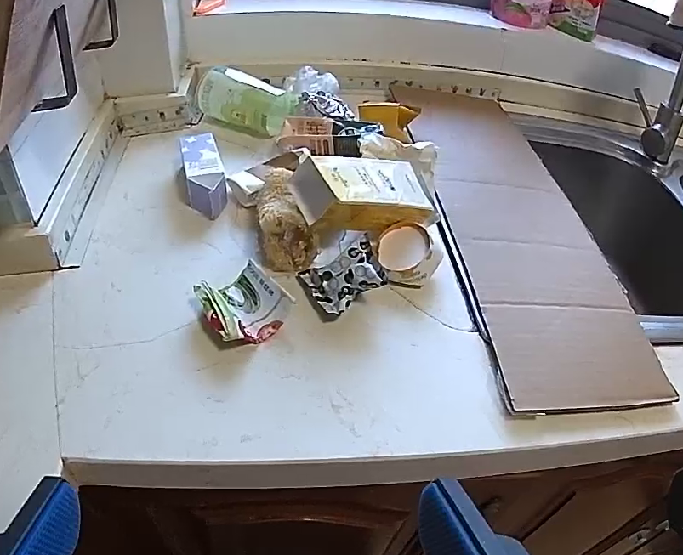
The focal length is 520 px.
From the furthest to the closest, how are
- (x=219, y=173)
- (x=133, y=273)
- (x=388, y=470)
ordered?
1. (x=219, y=173)
2. (x=133, y=273)
3. (x=388, y=470)

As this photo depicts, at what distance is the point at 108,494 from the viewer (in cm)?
31.6

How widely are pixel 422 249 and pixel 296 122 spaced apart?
0.724 ft

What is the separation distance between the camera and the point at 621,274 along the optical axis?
770mm

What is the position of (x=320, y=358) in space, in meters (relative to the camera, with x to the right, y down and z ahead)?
(-0.014, 0.056, 0.363)

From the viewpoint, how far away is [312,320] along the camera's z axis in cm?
38.8

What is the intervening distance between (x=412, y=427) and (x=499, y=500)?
12.5 centimetres

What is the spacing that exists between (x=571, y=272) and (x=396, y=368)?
0.21m

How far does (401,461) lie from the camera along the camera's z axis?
314 millimetres

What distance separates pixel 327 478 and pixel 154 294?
19.6 cm

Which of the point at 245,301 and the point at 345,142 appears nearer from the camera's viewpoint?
the point at 245,301

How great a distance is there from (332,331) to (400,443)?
10.0 centimetres

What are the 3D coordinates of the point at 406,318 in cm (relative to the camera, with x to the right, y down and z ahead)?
(5.0, 3.0, 40.0)

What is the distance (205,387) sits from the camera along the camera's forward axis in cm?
33.5

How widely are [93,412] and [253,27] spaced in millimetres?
544

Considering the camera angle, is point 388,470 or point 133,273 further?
point 133,273

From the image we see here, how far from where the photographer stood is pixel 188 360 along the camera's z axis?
0.35m

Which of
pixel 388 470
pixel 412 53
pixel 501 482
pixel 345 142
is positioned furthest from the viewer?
pixel 412 53

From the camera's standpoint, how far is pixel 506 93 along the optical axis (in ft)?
2.42

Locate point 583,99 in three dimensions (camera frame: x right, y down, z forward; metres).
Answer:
(0.397, -0.292, 0.754)

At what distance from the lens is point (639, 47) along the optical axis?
2.641ft

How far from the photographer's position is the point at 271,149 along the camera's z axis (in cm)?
56.9

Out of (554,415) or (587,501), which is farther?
(587,501)
